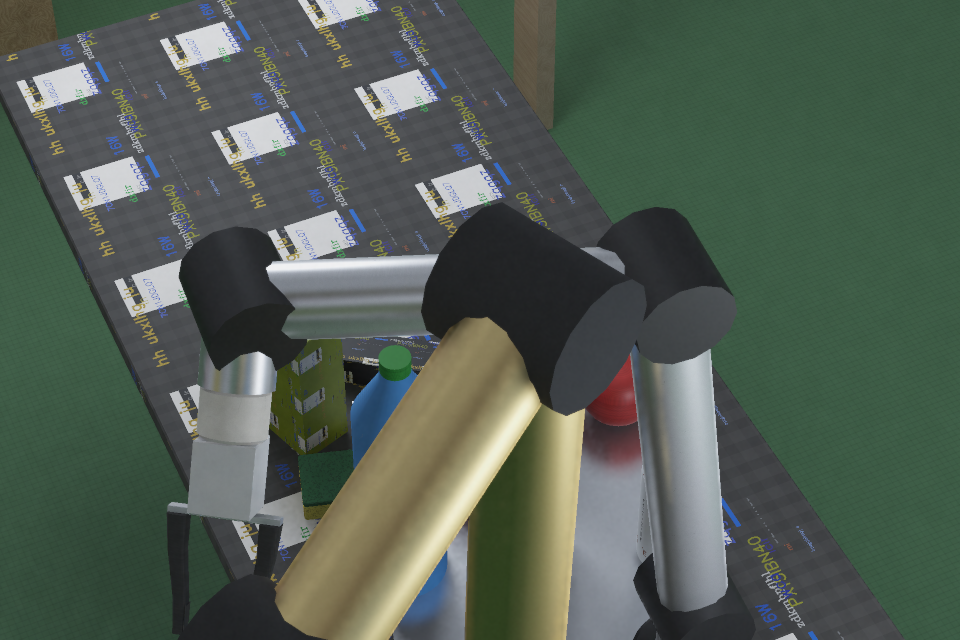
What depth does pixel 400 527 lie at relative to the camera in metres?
1.563

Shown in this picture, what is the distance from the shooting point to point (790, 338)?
367.9cm

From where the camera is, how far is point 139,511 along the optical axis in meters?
3.453

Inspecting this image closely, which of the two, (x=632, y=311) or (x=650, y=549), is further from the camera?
(x=650, y=549)

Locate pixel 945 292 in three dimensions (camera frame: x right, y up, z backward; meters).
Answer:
(0.731, 0.043, -3.744)

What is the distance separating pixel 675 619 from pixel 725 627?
0.047 metres

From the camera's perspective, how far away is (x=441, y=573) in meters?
2.379

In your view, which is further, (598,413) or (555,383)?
(598,413)

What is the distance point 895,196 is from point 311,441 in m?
1.681

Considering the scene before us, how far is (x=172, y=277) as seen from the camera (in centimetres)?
267.3

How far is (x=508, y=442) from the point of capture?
1.608m

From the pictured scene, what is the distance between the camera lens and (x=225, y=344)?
190.8 centimetres

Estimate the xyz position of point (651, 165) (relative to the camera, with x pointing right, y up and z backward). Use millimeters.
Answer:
(283, 255, -3941)

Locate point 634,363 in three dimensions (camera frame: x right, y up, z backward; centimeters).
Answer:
(12.5, -3.5, -193.1)

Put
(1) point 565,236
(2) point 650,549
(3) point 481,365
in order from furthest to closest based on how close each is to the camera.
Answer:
(1) point 565,236
(2) point 650,549
(3) point 481,365

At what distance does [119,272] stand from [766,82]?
1.699 metres

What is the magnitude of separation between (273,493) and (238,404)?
0.542 m

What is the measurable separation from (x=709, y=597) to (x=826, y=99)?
2019mm

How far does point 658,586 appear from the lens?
2.187m

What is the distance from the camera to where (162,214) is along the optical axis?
2.741 meters

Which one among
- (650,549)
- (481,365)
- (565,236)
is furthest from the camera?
(565,236)

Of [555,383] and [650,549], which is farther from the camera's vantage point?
[650,549]

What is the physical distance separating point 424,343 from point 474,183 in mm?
291
